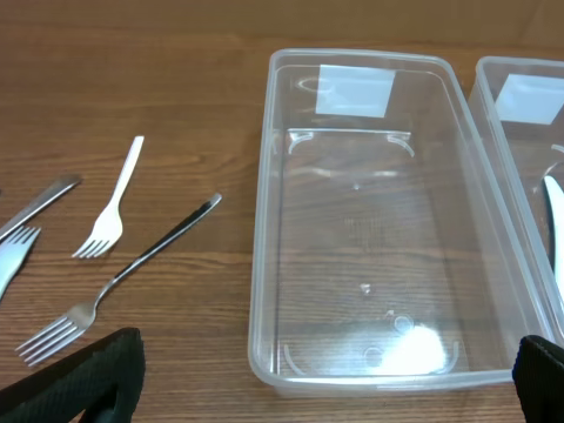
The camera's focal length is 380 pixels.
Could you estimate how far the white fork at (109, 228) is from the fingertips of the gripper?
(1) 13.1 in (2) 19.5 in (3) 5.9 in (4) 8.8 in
1
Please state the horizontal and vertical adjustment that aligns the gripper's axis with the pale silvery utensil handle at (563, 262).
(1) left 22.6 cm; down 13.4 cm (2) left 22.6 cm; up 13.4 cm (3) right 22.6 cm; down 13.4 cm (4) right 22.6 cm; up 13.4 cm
3
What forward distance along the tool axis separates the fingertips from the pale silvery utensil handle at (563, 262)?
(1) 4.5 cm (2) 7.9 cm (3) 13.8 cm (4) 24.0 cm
4
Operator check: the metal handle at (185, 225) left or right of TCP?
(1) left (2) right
1
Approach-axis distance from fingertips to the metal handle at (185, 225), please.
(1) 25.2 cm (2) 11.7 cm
1
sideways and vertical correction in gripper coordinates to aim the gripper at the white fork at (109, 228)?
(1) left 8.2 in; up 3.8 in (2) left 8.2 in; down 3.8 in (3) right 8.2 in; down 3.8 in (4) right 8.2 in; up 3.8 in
2
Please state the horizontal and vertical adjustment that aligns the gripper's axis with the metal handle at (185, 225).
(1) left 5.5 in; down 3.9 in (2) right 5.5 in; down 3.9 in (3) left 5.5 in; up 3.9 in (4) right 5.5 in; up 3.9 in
1
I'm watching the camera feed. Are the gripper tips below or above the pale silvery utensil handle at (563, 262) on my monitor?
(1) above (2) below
2
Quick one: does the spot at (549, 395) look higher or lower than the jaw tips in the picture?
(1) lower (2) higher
1
